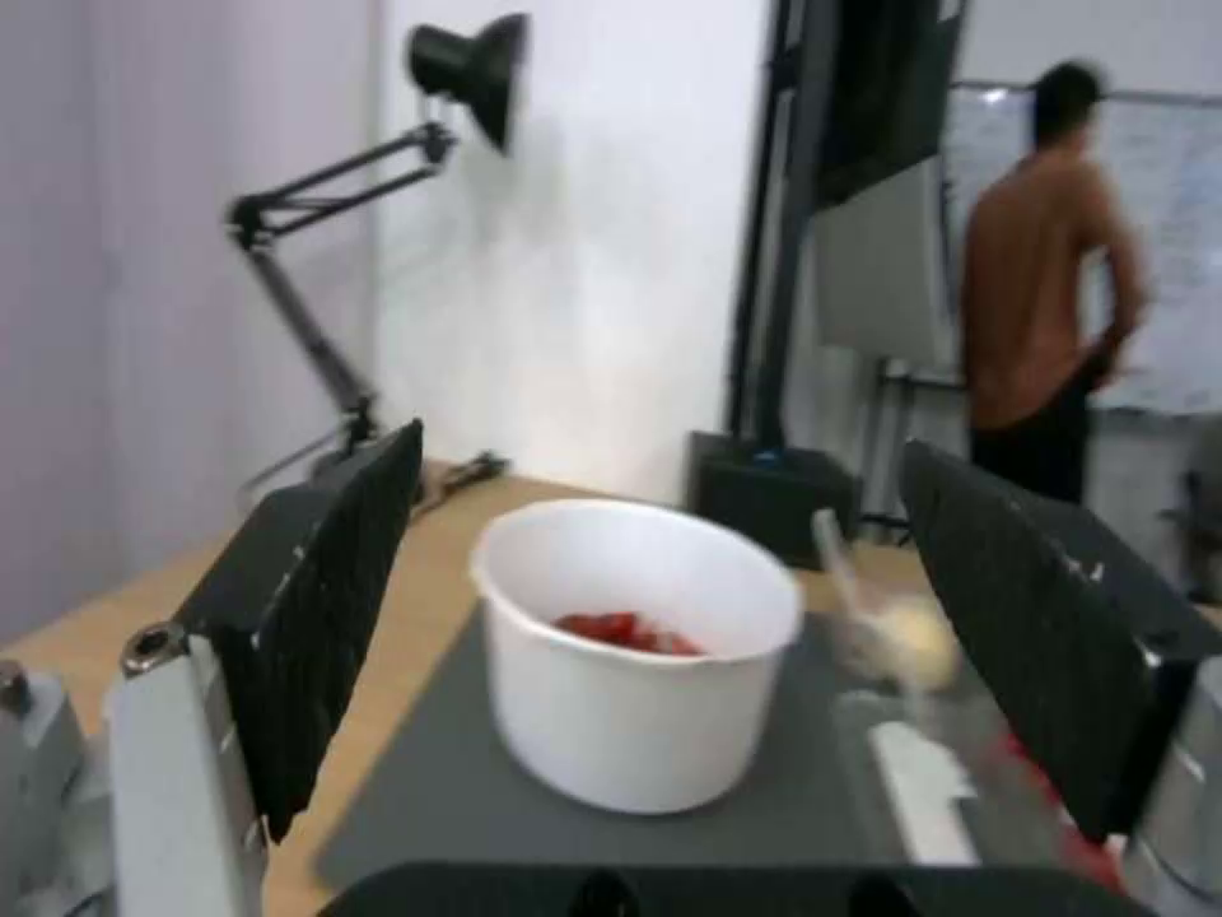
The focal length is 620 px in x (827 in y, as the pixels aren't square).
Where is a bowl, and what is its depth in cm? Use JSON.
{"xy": [637, 669], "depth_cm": 35.0}
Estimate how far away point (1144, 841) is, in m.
0.076
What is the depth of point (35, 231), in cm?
81.4
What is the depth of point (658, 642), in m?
0.530
